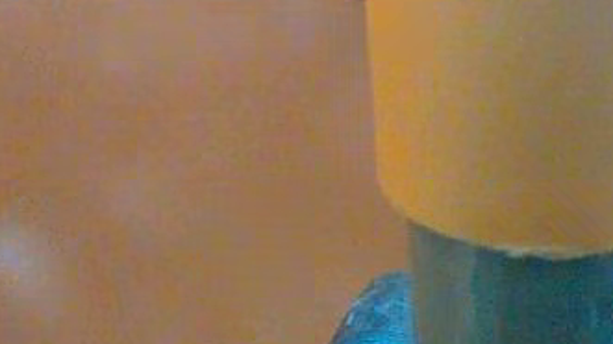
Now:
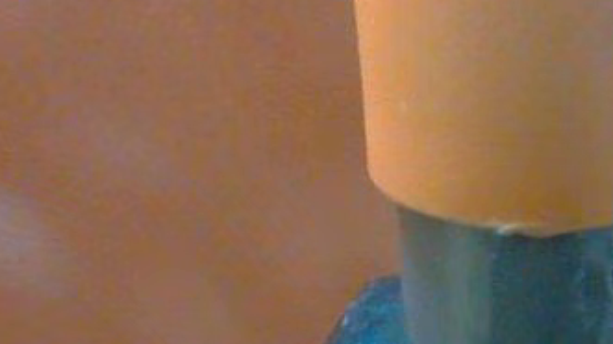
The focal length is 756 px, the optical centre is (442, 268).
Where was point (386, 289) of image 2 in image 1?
on the gripper
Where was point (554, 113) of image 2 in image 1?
moved
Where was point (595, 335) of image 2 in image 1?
on the gripper
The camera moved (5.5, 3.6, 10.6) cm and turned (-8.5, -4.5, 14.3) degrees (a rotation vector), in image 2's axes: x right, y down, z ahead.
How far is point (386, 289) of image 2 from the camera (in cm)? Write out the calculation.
In image 1: it moves with the camera, so can't triangulate
Depth by eye ≈ 8.0 cm
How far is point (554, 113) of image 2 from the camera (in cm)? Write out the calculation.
In image 1: it moved, so can't triangulate
Depth by eye ≈ 5.1 cm
